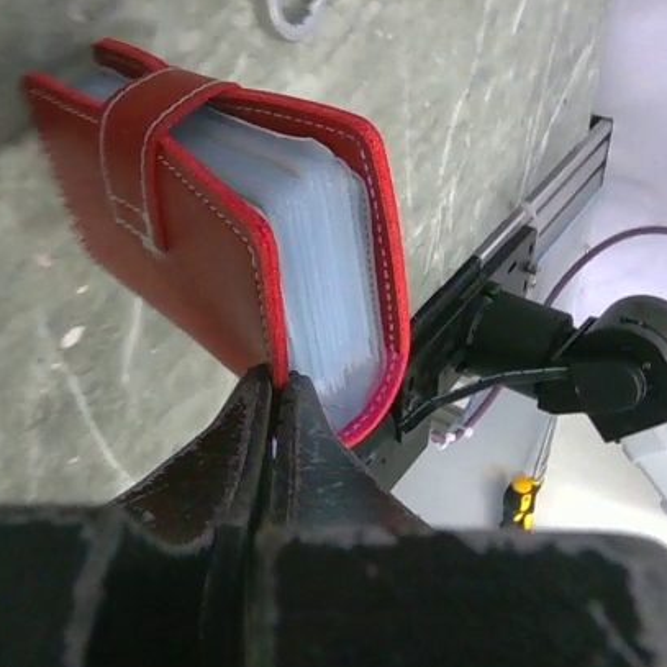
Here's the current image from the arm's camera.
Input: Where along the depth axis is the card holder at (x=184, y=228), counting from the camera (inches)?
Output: approximately 5.7 in
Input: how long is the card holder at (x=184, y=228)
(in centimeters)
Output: approximately 11.0 cm
